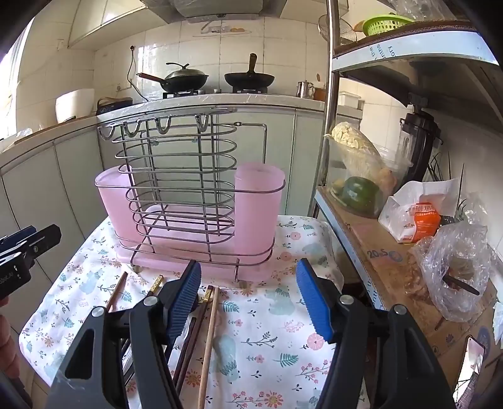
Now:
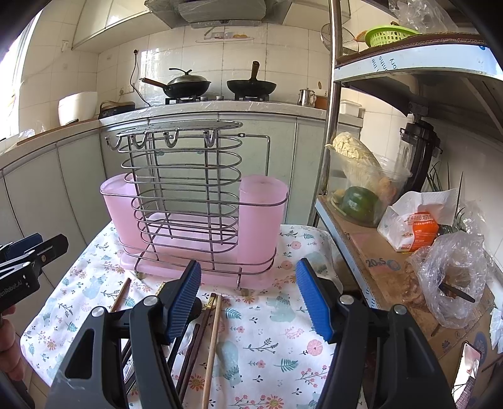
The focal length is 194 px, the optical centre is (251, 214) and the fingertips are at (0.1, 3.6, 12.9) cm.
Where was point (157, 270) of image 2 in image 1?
[153, 263]
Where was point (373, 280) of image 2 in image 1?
[375, 271]
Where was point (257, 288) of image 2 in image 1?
[255, 280]
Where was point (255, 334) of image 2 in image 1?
[253, 327]
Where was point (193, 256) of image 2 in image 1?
[190, 248]
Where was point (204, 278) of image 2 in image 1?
[201, 270]
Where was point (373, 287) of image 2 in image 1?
[374, 278]
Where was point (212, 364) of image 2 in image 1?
[209, 359]
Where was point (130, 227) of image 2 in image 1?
[125, 219]
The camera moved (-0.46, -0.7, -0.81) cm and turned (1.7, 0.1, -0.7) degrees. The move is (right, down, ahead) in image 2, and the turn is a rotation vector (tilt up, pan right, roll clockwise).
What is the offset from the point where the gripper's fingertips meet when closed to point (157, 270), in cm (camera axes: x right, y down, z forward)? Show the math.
In image 1: (153, 263)
Lens distortion: too large to triangulate
Depth by eye ≈ 27.5 cm
Right of the camera ≈ -15.0 cm
Down from the camera ≈ 8.9 cm
Offset = (right, down, depth) − fingertips = (-15.0, 8.9, 27.5) − (0.1, 3.6, 12.9) = (-15.1, 5.3, 14.6) cm
Would closing now pinch that exact spot? no
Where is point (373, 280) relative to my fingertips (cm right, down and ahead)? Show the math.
In image 1: (375, 271)
Lens distortion: too large to triangulate
Depth by eye ≈ 26.7 cm
Right of the camera ≈ 20.8 cm
Down from the camera ≈ 11.2 cm
Offset = (right, down, depth) − fingertips = (20.8, 11.2, 26.7) − (0.1, 3.6, 12.9) = (20.7, 7.6, 13.8) cm
Would closing now pinch that exact spot? no
